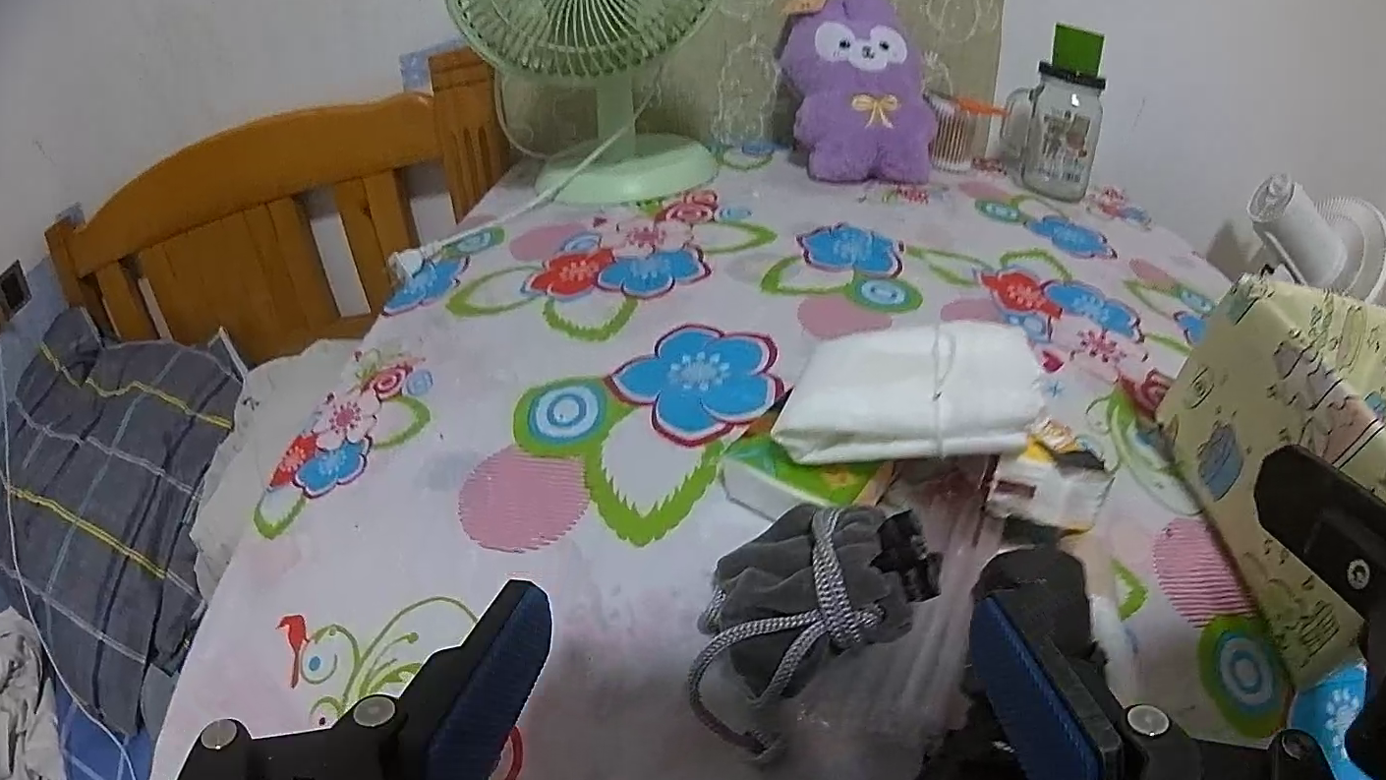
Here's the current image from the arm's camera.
**Question:** Tell me how far into the scene the grey drawstring pouch sits, measured from the camera.
a: 0.158 m
b: 0.107 m
**Answer:** a

**Question:** What's the distance to the yellow paper-covered box from the camera position?
a: 1.265 m
b: 0.357 m
c: 0.190 m
d: 0.672 m
**Answer:** c

**Question:** Next: overall length of the white cloth at [949, 388].
a: 0.088 m
b: 0.390 m
c: 0.186 m
d: 0.042 m
**Answer:** a

**Question:** Work out which of the white cloth at [949, 388] and the green lid is closer to the camera.
a: the green lid
b: the white cloth
**Answer:** b

